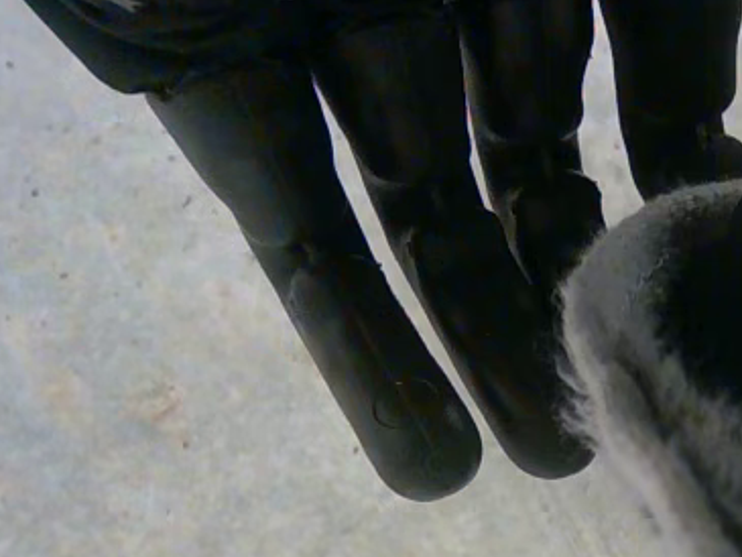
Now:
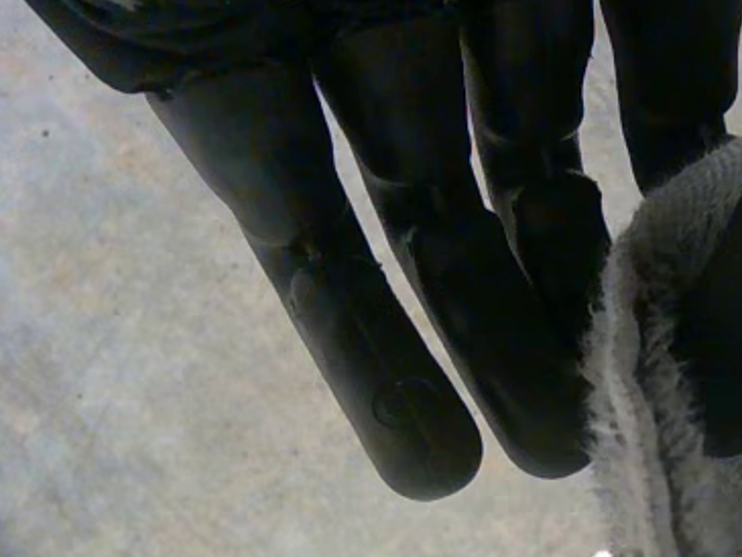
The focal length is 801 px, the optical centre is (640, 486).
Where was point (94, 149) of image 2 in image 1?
[24, 385]
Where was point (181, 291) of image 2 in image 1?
[62, 528]
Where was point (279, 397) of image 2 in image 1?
out of view
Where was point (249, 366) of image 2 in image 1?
out of view
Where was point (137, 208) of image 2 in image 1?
[46, 444]
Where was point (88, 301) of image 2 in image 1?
out of view
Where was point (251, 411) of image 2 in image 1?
out of view
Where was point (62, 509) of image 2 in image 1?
out of view
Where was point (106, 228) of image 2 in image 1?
[7, 456]
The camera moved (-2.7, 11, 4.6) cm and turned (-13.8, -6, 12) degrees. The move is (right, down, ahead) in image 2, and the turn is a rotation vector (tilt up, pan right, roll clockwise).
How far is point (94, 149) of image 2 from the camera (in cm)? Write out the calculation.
Same point in image 1: (24, 385)
Lens distortion: too large to triangulate
Estimated depth ≈ 54.9 cm
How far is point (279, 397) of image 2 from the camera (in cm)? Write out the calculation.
Same point in image 1: out of view, so can't triangulate
Estimated depth ≈ 59.9 cm
